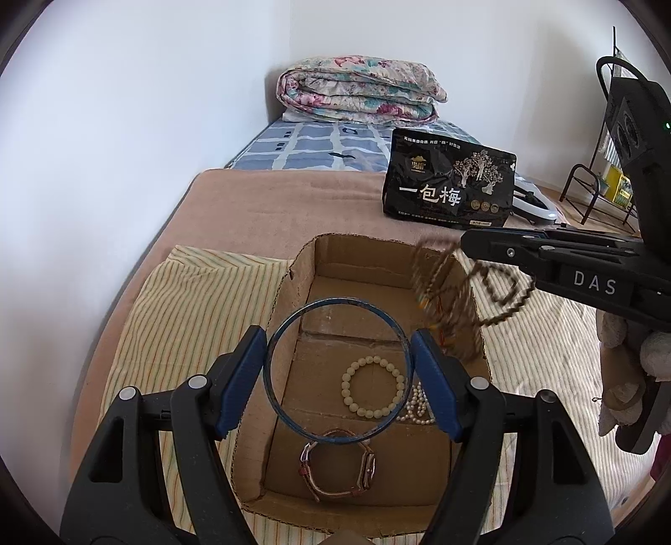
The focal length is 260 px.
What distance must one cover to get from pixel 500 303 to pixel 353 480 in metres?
0.267

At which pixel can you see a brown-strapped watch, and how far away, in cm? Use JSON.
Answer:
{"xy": [369, 461], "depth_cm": 14.6}

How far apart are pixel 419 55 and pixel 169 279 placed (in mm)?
1646

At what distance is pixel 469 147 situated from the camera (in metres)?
0.351

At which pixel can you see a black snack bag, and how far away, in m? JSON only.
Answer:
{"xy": [448, 184], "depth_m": 0.388}

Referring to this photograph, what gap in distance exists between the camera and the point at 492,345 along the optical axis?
0.812 ft

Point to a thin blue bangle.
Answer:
(335, 300)

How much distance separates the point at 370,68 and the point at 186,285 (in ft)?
3.370

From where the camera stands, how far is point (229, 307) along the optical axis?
0.268 m

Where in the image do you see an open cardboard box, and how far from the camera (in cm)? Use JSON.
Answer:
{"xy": [302, 268], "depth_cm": 26.0}

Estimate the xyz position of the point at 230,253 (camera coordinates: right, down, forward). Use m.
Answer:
(-0.143, -0.016, 0.332)

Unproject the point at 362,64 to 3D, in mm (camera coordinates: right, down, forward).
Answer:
(109, -811, 817)

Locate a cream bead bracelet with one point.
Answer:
(347, 377)

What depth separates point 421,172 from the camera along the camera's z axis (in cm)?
38.1

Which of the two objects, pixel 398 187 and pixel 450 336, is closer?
pixel 450 336

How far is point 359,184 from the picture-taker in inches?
19.84

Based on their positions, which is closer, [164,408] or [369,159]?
[164,408]

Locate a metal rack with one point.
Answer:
(595, 184)

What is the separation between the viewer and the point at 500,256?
0.410 ft

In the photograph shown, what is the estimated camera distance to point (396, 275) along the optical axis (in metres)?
0.291

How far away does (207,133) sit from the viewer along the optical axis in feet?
1.660

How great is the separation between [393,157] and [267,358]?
14.17 inches

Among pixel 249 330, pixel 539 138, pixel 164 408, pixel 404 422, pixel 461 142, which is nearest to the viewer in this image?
pixel 164 408
